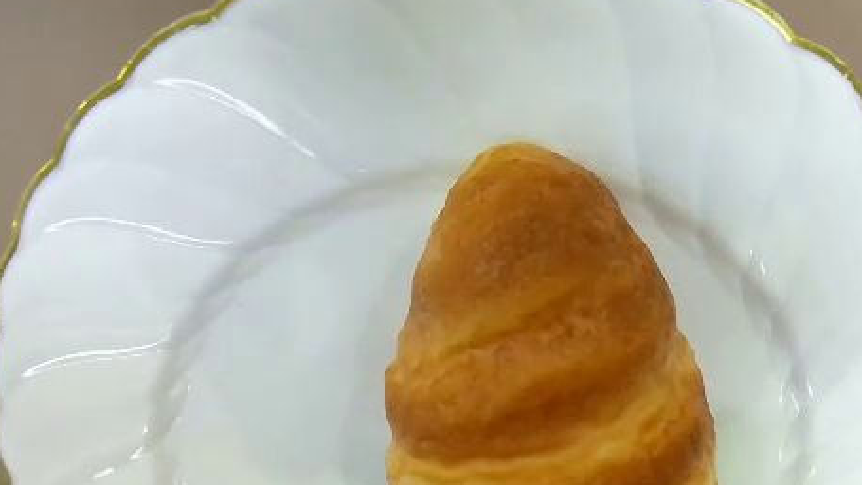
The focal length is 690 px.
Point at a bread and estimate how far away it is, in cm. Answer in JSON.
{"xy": [554, 476], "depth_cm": 9.8}
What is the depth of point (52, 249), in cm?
10.7
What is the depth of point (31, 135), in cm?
11.0
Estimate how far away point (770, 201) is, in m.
0.115
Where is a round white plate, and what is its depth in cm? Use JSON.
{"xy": [199, 305], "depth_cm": 11.8}
